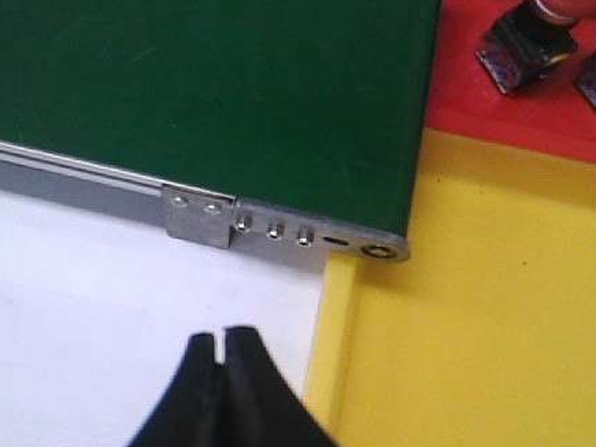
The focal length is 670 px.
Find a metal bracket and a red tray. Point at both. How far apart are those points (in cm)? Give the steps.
Metal bracket: pixel (196, 214), depth ≈ 31.6 cm
Red tray: pixel (545, 115), depth ≈ 39.0 cm
Offset across the image ≈ 20.6 cm
Depth offset = 39.0 - 31.6 = 7.4 cm
Distance = √(offset across the image² + depth offset²) = √(20.6² + 7.4²) = 21.9 cm
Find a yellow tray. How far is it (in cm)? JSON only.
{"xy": [485, 369], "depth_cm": 33.9}
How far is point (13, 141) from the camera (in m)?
0.303
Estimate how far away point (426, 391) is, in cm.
33.4
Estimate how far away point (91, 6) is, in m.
0.330
